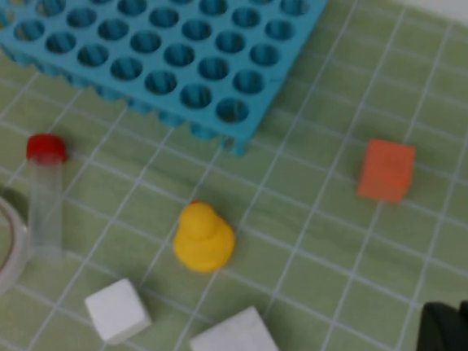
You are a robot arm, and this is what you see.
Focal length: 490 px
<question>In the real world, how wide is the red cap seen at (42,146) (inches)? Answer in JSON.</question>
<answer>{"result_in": 0.8}</answer>
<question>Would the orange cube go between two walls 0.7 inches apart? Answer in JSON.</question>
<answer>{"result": false}</answer>
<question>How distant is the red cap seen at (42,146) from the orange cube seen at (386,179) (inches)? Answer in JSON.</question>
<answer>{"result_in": 11.2}</answer>
